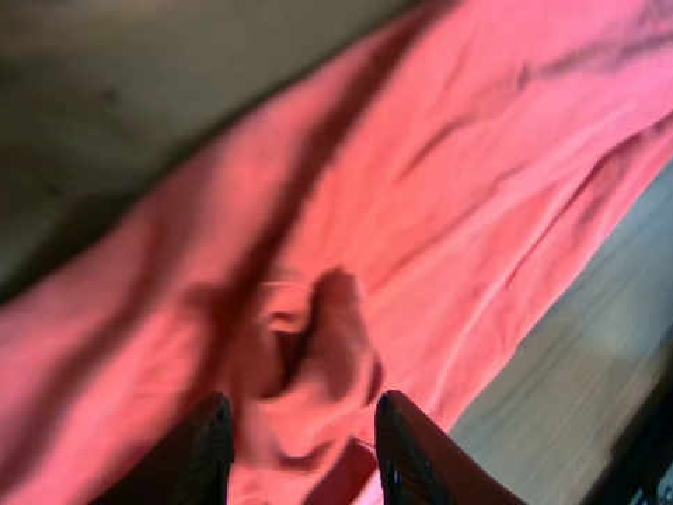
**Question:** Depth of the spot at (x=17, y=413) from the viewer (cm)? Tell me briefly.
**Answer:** It's 13.8 cm away.

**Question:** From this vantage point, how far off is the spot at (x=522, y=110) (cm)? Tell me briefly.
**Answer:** About 23.7 cm.

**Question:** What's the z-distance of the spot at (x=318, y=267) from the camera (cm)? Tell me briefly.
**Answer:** Depth: 18.0 cm.

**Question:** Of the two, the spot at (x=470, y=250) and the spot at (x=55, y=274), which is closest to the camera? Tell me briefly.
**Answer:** The spot at (x=55, y=274) is nearer the lens.

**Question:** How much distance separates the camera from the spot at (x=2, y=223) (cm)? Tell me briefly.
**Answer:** The depth is 14.1 cm.

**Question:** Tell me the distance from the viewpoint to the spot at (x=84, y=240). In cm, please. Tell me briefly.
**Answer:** Maybe 15.4 cm.

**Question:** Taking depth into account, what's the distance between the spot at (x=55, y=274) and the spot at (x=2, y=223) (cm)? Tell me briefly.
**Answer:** Around 2.3 cm.

